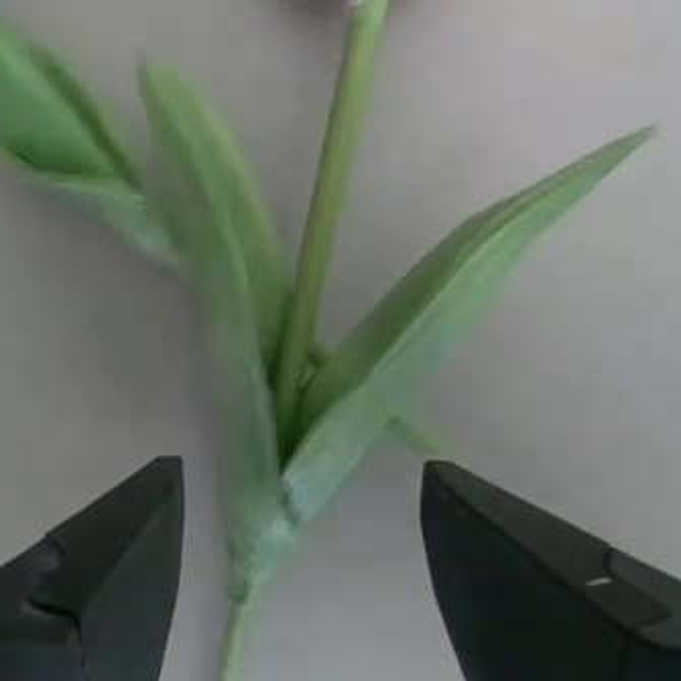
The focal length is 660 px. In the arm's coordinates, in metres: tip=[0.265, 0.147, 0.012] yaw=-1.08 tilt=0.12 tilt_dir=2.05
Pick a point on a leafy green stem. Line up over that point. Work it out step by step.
Leafy green stem: at (293, 387)
Where the gripper would land: (310, 479)
Gap right in the image ~ -0.004 m
Gap up in the image ~ 0.014 m
Image right, in the arm's axes = (cos(yaw), sin(yaw)) = (cos(-1.08), sin(-1.08)) = (0.471, -0.882)
Image up, in the arm's axes = (-sin(yaw), cos(yaw)) = (0.882, 0.471)
Move = gap right * image right + gap up * image up = -0.004 * (0.471, -0.882) + 0.014 * (0.882, 0.471) = (0.010, 0.010) m
Target = tip + move = (0.265, 0.147) + (0.010, 0.010) = (0.275, 0.157) m
Distance to move = sqrt(0.010**2 + 0.010**2) = 0.014 m
Lined up before the move (within 0.02 m)? 0.014 < 0.02, so yes
